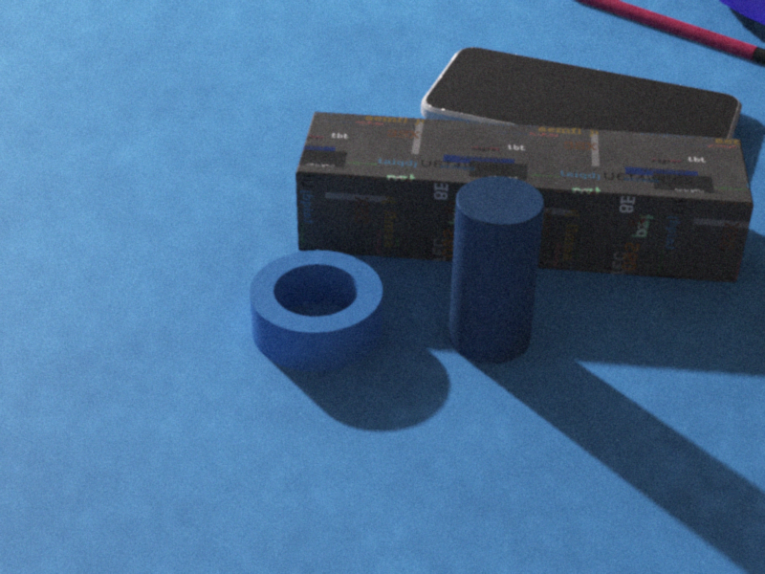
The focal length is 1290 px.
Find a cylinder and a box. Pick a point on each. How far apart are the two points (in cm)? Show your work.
Cylinder: pixel (494, 268), depth ~ 45.3 cm
Box: pixel (578, 175), depth ~ 51.1 cm
Difference in the image plane ~ 5.3 cm
Depth difference = 51.1 - 45.3 = 5.8 cm
Straight-line distance = sqrt(difference in the image plane**2 + depth difference**2) = sqrt(5.3**2 + 5.8**2) = 7.9 cm
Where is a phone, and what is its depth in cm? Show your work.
Position in the image: (573, 98)
Edges: (435, 81), (740, 101)
Apparent span = sqrt((740 - 435)**2 + (101 - 81)**2) = 306 px
Physical span ~ 14.7 cm
Distance = focal length * physical span / apparent span = 1290 * 14.7 / 306 = 62.0 cm
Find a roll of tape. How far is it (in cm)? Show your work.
Position in the image: (316, 334)
Edges: (251, 311), (382, 311)
Apparent span = 382 - 251 = 131 px
Physical span ~ 4.8 cm
Distance = focal length * physical span / apparent span = 1290 * 4.8 / 131 = 47.3 cm
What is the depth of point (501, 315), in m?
0.466
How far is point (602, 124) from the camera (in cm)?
60.3
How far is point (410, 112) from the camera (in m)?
0.626
